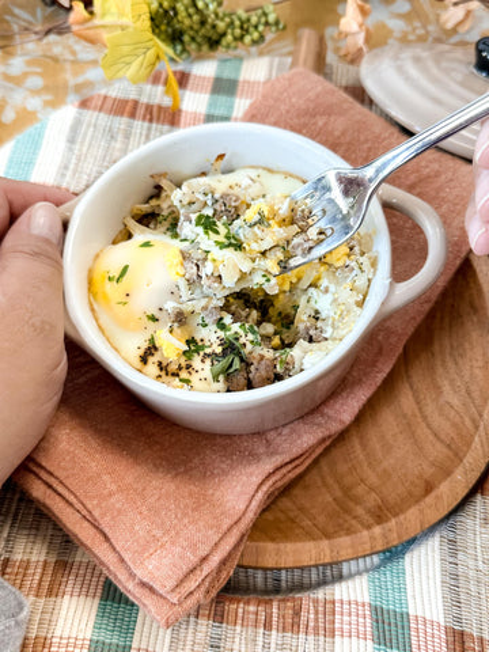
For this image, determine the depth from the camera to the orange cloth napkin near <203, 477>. I'd say 353mm.
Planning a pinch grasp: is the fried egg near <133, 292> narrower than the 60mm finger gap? Yes
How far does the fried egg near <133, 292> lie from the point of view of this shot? About 351mm from the camera.
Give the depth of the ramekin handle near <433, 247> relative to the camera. 351mm from the camera.
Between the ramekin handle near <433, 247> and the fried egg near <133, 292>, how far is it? Close to 104mm.
